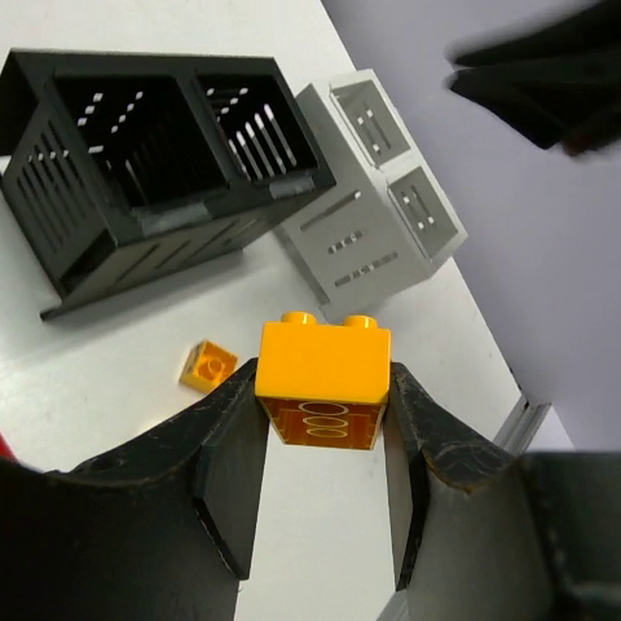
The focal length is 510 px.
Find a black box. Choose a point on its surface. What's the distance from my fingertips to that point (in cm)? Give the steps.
Where the fingertips would meet: pixel (326, 372), depth ≈ 14.9 cm
Black box: pixel (152, 164), depth ≈ 34.7 cm
Ahead = object depth - fingertip depth = 34.7 - 14.9 = 19.8 cm
Right of the fingertips ≈ -12.7 cm
Down from the fingertips ≈ -12.0 cm
Total distance = sqrt(ahead^2 + right^2 + down^2) = sqrt(19.8^2 + (-12.7)^2 + (-12.0)^2) = 26.4 cm
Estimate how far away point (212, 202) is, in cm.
29.8
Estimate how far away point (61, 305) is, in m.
0.314
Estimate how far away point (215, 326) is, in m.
0.427
